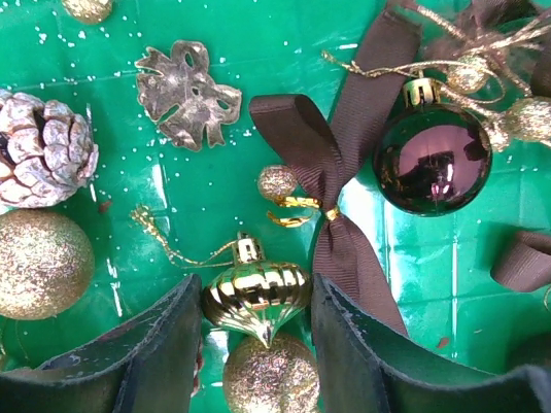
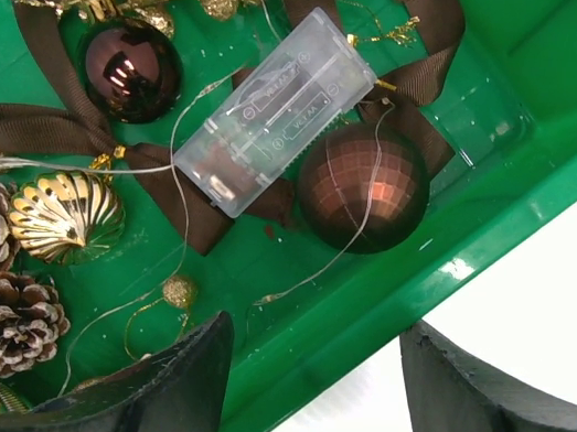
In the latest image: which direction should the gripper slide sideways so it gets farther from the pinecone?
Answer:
right
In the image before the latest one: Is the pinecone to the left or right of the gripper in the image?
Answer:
left
